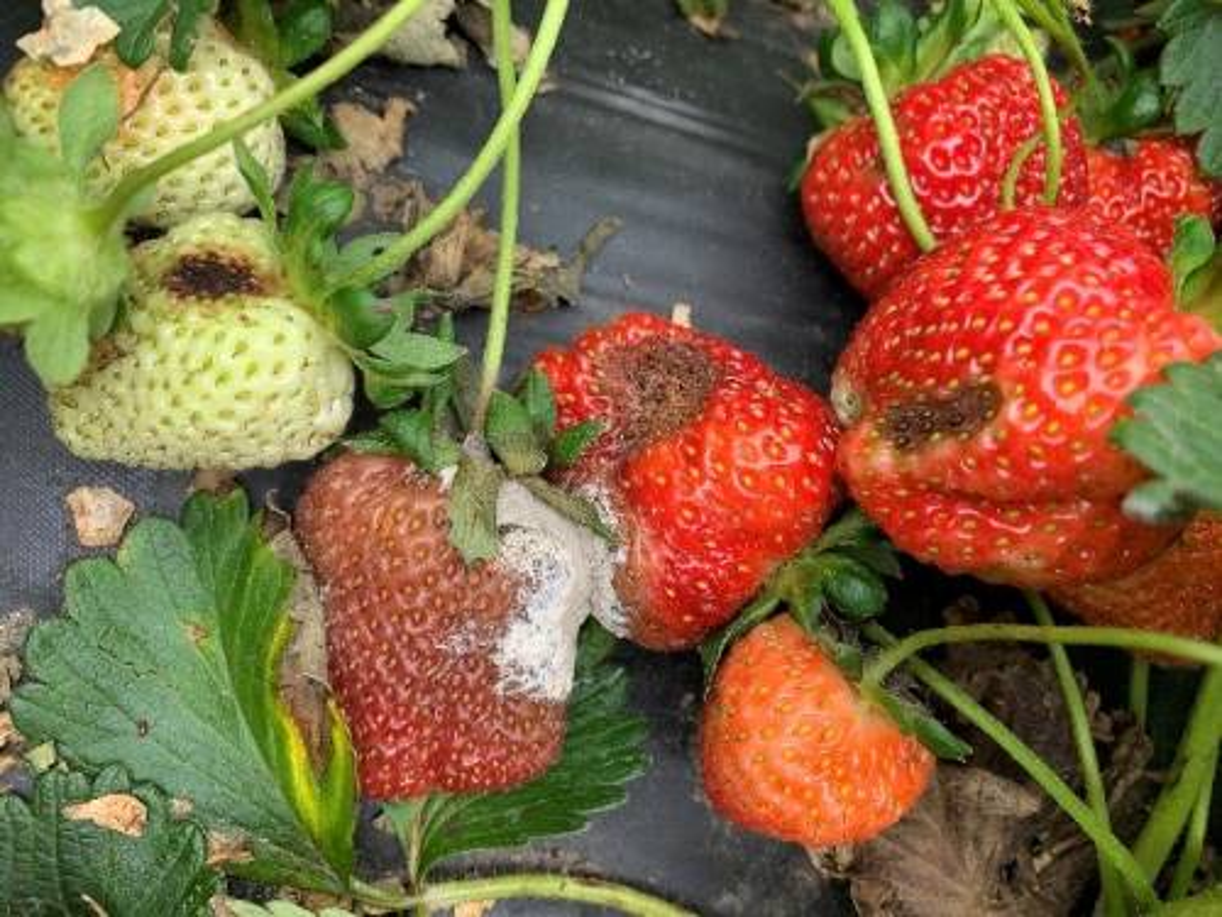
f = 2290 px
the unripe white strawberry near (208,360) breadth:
1 inch
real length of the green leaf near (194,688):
2 inches
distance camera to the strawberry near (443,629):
10 inches
